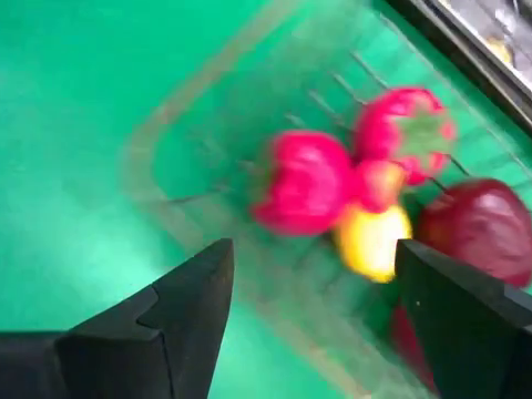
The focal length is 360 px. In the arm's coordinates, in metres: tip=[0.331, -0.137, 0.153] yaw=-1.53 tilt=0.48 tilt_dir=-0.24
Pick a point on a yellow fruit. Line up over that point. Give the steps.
Yellow fruit: at (369, 232)
Where the gripper would land: (274, 243)
Error right in the image ≈ 0.058 m
Error up in the image ≈ 0.009 m
Image right, in the arm's axes = (cos(yaw), sin(yaw)) = (cos(-1.53), sin(-1.53)) = (0.041, -0.999)
Image up, in the arm's axes = (-sin(yaw), cos(yaw)) = (0.999, 0.041)
Move = error right * image right + error up * image up = 0.058 * (0.041, -0.999) + 0.009 * (0.999, 0.041) = (0.011, -0.058) m
Goal = tip + move = (0.331, -0.137) + (0.011, -0.058) = (0.342, -0.195) m
Length of the move = sqrt(0.011^2 + (-0.058)^2) = 0.059 m
Lined up to begin with (within 0.02 m)? 0.059 >= 0.02, so no
